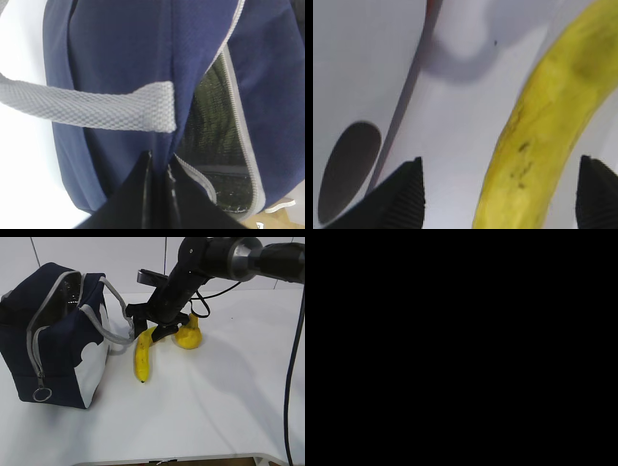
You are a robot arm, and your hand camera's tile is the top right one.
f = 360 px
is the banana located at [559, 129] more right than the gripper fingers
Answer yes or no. yes
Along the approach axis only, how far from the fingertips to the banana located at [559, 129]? approx. 2.8 cm
